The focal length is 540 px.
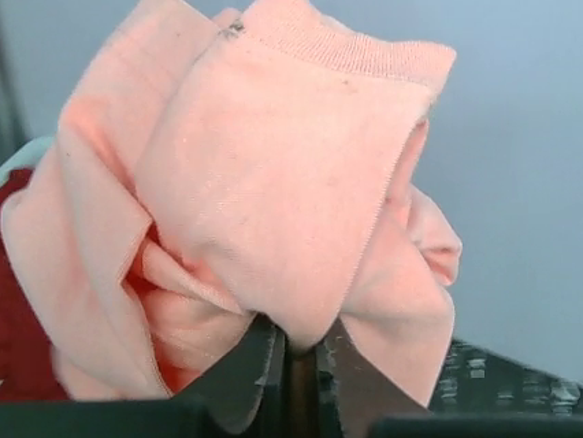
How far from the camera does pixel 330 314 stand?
0.12 metres

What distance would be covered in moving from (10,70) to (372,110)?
1.691 feet

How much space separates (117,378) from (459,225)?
44.6 centimetres

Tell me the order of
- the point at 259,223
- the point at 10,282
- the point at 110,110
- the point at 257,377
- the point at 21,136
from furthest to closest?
the point at 21,136, the point at 10,282, the point at 110,110, the point at 259,223, the point at 257,377

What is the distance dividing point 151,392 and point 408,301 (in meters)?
0.07

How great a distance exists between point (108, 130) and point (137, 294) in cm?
4.5

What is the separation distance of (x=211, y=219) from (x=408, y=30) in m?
0.32

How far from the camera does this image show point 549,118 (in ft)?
1.34

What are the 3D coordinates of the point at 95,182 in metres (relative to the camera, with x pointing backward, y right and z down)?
(-0.137, -0.049, -0.009)

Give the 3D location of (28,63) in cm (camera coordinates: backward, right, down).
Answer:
(-52.3, -25.0, -14.7)

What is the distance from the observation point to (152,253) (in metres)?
0.13

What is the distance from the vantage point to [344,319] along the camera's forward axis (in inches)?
5.19

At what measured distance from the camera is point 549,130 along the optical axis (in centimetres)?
41.6

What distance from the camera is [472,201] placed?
49.9 centimetres

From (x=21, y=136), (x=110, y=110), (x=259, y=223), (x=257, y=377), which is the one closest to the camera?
(x=257, y=377)

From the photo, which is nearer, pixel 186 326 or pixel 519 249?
pixel 186 326

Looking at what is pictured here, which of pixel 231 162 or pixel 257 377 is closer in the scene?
pixel 257 377

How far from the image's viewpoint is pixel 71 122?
14.6 cm

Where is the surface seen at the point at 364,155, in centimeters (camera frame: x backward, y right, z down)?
(-12.4, 1.7, -1.5)

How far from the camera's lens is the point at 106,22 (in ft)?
1.51

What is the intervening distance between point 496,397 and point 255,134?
659 millimetres

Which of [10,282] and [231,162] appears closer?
[231,162]

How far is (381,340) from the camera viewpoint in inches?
5.53
